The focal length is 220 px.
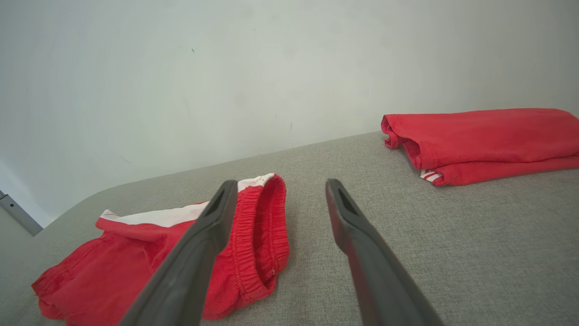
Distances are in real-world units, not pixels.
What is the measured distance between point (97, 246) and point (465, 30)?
722 mm

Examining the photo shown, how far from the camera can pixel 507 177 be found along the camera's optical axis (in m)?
0.22

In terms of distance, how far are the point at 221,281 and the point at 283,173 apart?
19.4cm

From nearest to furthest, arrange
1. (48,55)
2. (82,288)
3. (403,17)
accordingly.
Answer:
(82,288)
(403,17)
(48,55)

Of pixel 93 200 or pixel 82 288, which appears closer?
pixel 82 288

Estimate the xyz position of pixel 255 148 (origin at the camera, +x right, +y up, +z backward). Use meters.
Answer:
(-0.084, 0.038, -0.612)

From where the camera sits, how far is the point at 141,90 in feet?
1.88

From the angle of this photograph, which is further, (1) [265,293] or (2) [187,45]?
(2) [187,45]

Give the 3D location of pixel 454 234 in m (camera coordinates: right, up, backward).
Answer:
(0.143, -0.061, -0.182)

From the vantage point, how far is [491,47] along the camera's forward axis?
1.416 ft

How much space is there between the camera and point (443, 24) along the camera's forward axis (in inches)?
16.80

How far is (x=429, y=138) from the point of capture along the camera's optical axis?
0.839 ft

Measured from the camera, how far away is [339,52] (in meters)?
0.48

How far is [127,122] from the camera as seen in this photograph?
0.62 metres

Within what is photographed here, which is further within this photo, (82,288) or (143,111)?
(143,111)

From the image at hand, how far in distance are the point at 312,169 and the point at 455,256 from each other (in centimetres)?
19.5

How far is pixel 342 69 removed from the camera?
493 millimetres

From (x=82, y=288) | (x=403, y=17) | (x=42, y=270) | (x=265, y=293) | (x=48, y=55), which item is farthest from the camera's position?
(x=48, y=55)

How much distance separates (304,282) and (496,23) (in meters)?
0.60

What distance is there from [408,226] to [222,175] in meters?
0.29

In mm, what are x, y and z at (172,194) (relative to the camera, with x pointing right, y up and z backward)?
(-195, -55, -380)

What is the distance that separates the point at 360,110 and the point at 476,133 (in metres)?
0.30

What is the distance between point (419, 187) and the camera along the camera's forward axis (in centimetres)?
23.8
